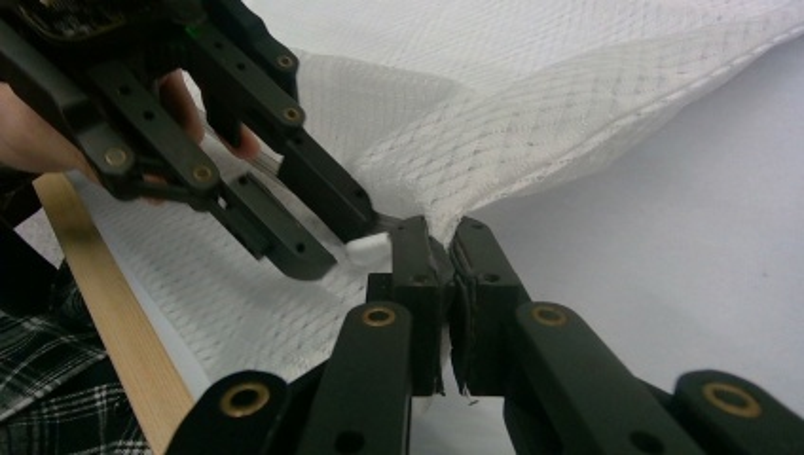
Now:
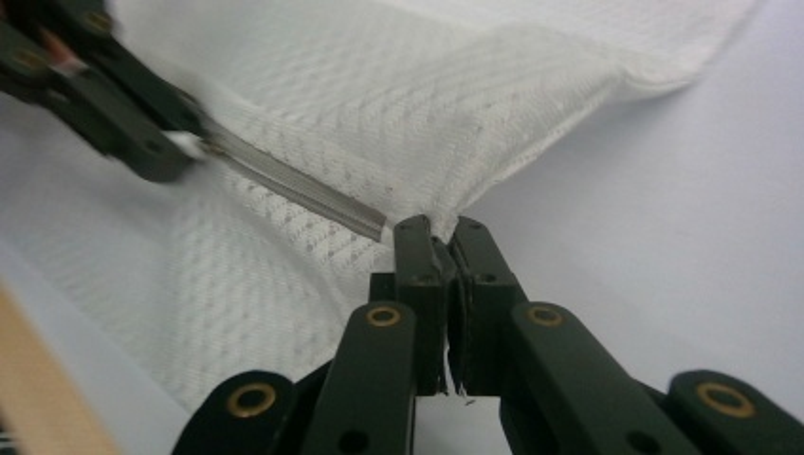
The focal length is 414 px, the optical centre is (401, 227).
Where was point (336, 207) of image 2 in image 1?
hidden
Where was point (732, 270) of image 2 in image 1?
out of view
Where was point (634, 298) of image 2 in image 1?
[717, 343]
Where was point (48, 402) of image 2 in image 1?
[175, 415]
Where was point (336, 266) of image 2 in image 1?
hidden
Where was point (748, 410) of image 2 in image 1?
on the gripper
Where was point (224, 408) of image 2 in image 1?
on the gripper
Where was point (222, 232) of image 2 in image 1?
hidden
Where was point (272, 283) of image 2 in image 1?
hidden
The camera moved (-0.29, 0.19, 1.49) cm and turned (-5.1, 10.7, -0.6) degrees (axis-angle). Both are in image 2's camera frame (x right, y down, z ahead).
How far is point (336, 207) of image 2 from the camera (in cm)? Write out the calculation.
In image 1: hidden, so can't triangulate
Depth ≈ 14.8 cm
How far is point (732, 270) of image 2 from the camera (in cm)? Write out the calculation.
In image 1: out of view, so can't triangulate
Depth ≈ 14.5 cm
